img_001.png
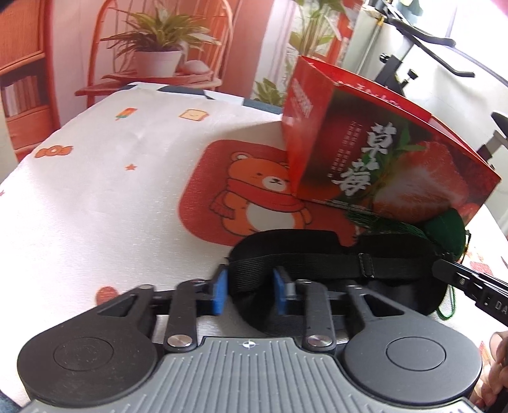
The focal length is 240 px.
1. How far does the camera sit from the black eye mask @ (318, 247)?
Approximately 16.7 cm.
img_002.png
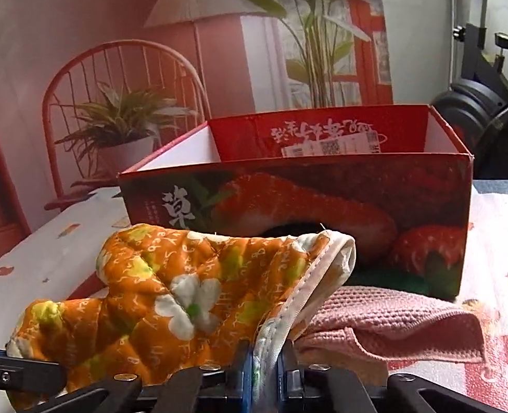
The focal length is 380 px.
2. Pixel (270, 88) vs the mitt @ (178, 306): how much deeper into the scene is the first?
Approximately 74.4 cm.
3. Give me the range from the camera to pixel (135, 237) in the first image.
Approximately 17.8 cm.
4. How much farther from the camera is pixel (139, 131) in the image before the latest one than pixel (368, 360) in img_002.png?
10.0 cm.
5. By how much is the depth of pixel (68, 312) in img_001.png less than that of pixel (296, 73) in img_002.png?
82.1 cm.
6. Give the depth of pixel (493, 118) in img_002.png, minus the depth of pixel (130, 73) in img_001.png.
37.7 cm.
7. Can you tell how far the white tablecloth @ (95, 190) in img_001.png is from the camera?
Approximately 20.2 cm.
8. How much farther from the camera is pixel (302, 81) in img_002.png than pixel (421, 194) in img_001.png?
72.2 cm.
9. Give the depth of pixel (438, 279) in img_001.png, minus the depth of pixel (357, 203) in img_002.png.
-13.7 cm.
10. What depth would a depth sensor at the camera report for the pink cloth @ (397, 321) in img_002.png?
Approximately 20.3 cm.
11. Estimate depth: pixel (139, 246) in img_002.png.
Approximately 22.5 cm.
